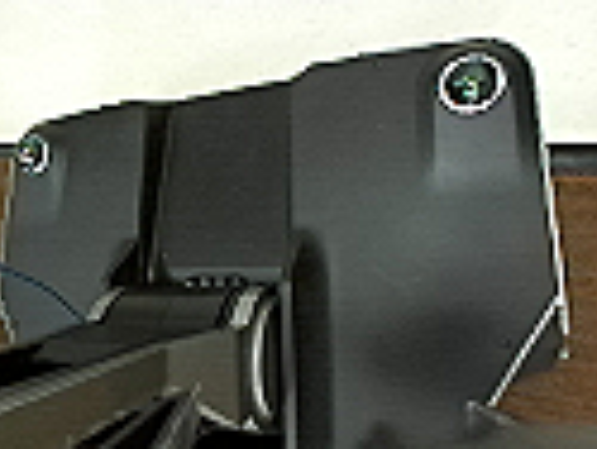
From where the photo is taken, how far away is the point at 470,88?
40.4 cm

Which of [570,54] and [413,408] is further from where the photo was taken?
[570,54]

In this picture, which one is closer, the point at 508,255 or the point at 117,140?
the point at 508,255

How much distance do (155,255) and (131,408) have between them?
30.2 centimetres

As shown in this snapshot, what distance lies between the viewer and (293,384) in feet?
1.244

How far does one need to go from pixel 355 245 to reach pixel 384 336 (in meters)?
0.087

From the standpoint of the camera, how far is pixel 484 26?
670 mm

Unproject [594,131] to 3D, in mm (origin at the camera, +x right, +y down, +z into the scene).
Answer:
(402, -127, 619)

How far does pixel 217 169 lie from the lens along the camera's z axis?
20.38 inches

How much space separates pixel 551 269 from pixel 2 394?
0.395m

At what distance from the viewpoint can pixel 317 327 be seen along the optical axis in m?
0.409

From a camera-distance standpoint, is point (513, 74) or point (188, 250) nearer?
point (513, 74)

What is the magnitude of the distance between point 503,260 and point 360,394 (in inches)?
6.78

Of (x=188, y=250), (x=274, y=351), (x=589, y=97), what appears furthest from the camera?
(x=589, y=97)

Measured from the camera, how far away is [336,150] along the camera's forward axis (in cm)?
43.9

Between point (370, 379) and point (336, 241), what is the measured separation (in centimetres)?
13.0

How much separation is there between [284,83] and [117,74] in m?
0.507

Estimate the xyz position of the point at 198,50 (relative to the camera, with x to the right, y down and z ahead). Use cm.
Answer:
(-19.1, -33.3, 80.9)

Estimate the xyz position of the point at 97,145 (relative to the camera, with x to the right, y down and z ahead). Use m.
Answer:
(-0.257, -0.101, 0.536)

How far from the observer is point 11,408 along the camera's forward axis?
0.155m

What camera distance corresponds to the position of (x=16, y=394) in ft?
0.554

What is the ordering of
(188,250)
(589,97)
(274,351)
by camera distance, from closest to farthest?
1. (274,351)
2. (188,250)
3. (589,97)

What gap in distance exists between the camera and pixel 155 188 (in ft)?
1.711
